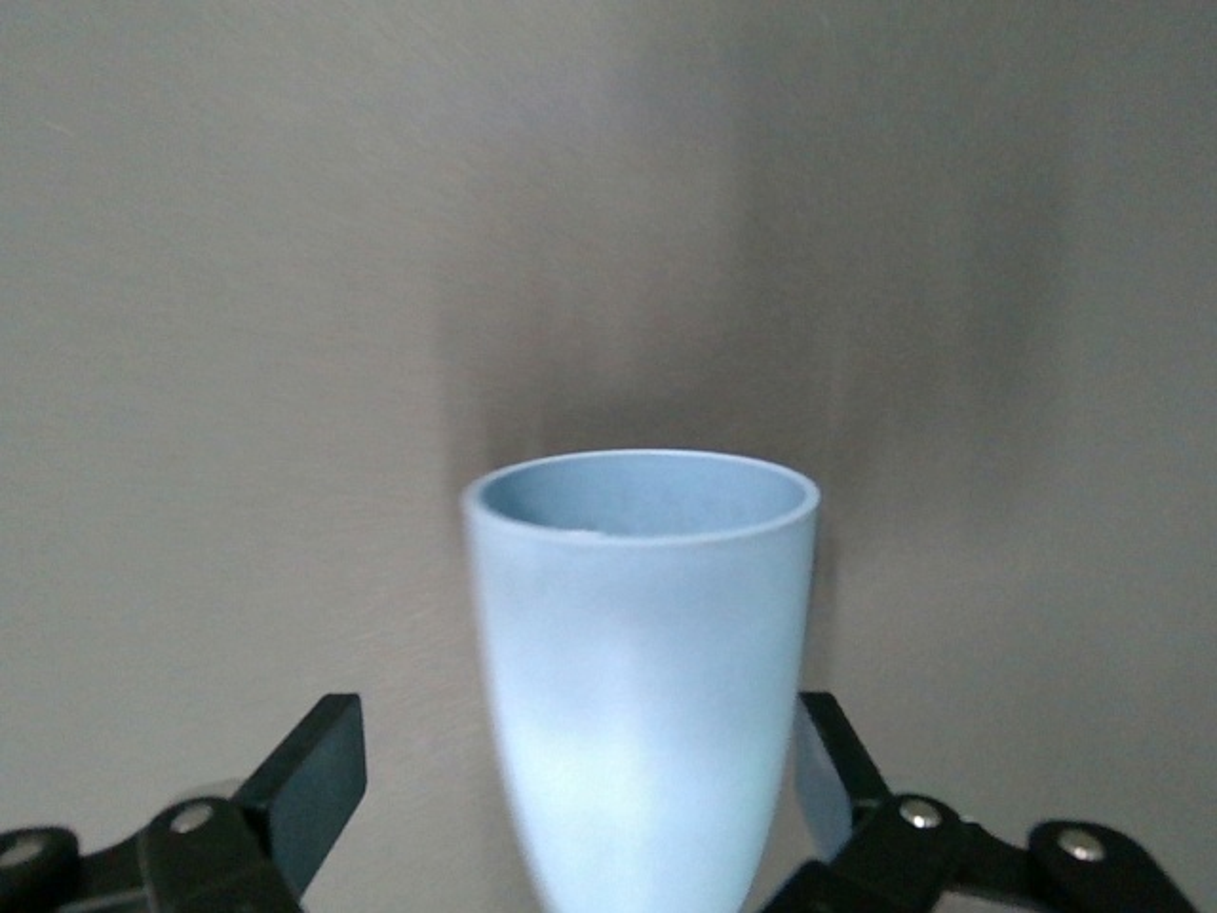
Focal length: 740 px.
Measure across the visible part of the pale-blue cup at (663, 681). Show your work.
Real span ≈ 6.8 cm
Opposite edges: (485, 681), (797, 681)
Apparent span = 797 - 485 = 312 px
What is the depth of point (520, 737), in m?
0.152
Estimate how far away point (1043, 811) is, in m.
0.214
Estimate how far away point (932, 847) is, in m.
0.097
